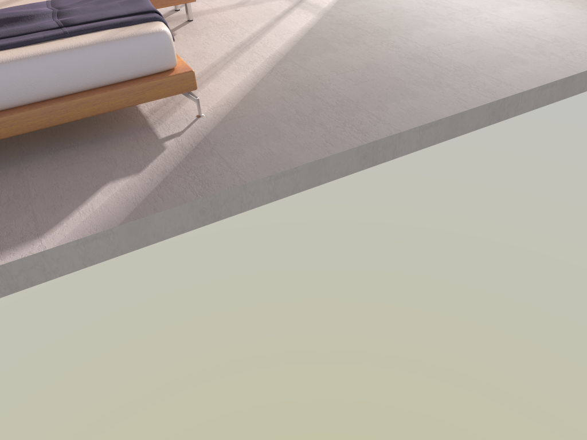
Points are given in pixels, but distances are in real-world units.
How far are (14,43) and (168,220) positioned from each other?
133 cm

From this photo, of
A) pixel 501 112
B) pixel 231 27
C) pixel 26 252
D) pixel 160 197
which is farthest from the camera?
pixel 231 27

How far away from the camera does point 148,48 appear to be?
9.59 feet

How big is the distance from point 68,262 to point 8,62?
1.13 m

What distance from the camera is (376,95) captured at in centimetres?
338

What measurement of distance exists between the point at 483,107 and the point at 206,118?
1.76m

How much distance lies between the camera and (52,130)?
3.21 metres

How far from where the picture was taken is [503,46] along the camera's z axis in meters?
3.96

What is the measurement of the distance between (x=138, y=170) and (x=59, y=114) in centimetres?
55

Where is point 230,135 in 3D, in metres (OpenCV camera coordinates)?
(-0.38, -0.51, 3.05)

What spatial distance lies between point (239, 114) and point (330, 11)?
2171 millimetres

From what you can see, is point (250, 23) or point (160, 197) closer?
point (160, 197)

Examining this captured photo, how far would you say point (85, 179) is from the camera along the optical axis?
108 inches

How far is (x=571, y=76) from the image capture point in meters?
3.48

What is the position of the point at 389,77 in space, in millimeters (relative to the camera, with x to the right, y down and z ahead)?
(679, -1008, 3597)

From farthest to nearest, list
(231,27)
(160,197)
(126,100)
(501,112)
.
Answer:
(231,27), (501,112), (126,100), (160,197)

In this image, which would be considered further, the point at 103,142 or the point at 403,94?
the point at 403,94

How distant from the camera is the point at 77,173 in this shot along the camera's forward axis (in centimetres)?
280

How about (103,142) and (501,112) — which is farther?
(501,112)

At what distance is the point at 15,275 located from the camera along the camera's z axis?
230 centimetres

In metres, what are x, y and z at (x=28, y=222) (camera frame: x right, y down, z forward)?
(-1.29, 0.01, 2.47)

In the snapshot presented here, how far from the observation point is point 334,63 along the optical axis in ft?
12.6

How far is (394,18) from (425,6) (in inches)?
18.1
